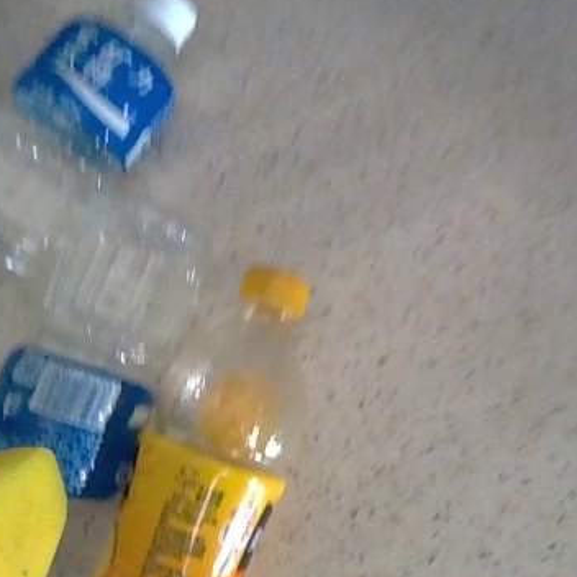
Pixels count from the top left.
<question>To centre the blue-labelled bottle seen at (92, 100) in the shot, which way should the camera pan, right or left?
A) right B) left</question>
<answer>B</answer>
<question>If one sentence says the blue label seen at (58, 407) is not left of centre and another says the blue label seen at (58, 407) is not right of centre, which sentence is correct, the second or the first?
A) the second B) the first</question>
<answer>A</answer>
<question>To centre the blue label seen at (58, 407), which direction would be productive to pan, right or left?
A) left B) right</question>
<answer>A</answer>
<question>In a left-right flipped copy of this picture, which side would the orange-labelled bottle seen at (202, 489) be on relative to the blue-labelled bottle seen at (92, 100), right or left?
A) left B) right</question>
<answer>A</answer>
